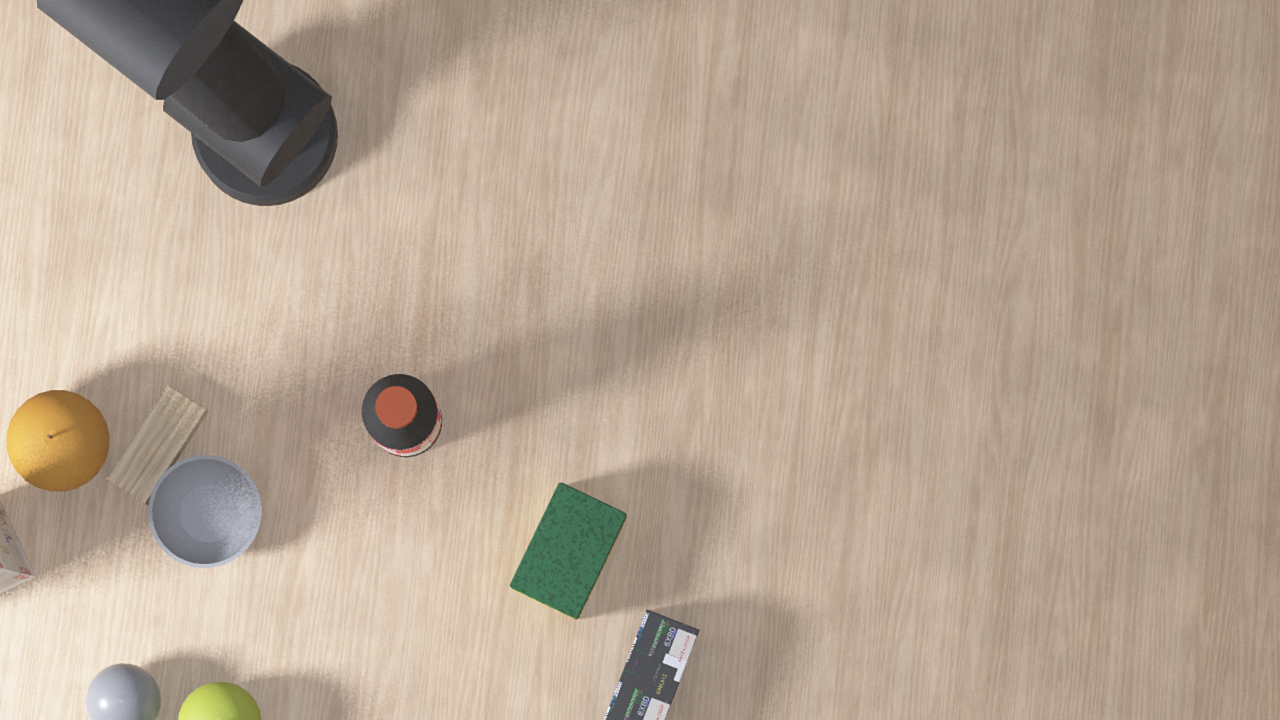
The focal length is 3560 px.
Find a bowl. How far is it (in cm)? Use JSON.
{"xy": [204, 511], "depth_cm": 272.9}
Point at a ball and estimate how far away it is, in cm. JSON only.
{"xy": [123, 694], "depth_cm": 266.3}
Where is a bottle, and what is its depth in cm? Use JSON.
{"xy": [402, 415], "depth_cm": 261.0}
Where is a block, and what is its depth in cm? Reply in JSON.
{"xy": [157, 444], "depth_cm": 271.8}
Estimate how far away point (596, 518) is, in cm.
269.4
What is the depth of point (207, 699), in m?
2.67
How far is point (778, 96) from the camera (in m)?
2.77
